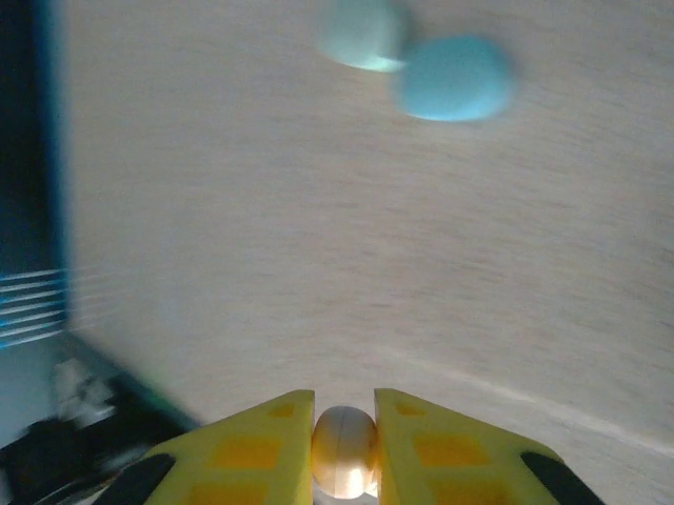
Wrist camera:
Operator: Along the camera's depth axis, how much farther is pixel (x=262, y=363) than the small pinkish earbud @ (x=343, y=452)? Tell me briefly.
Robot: 29.1 cm, approximately.
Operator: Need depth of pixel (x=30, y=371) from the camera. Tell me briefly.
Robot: 69.1 cm from the camera.
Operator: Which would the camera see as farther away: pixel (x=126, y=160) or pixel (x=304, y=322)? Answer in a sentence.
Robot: Pixel (x=126, y=160) is farther.
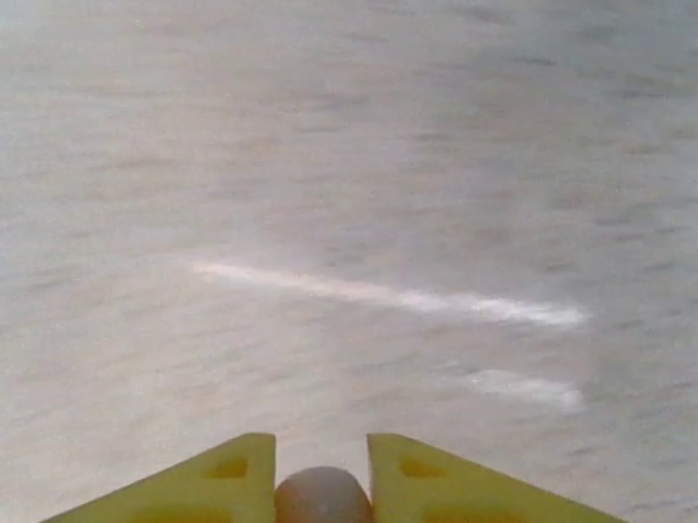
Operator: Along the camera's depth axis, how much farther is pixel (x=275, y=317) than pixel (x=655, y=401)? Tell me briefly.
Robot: 2.3 cm, approximately.
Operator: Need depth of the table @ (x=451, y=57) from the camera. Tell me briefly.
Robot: 13.5 cm from the camera.
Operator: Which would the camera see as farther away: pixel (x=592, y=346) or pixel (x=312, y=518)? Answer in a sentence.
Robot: Pixel (x=592, y=346) is farther.
